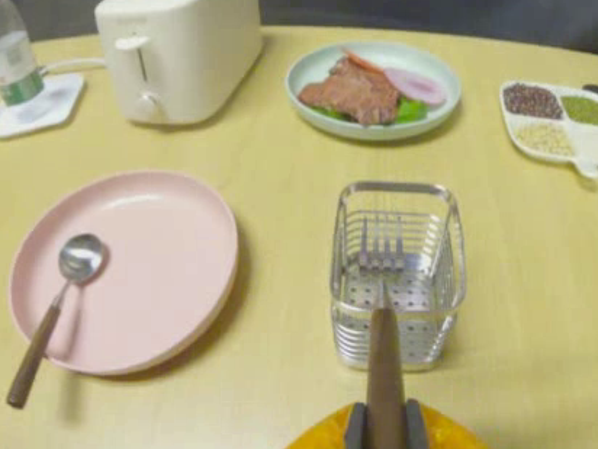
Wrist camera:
(1) From where this photo was taken, how far away is the spoon at (57, 314)? Give it in centimeters.
Solution: 33.7 cm
(2) farther from camera: point (572, 401) or the cream toaster at (179, 38)?
Solution: the cream toaster at (179, 38)
(3) Which is further off, point (169, 236) or point (48, 189)?
Solution: point (48, 189)
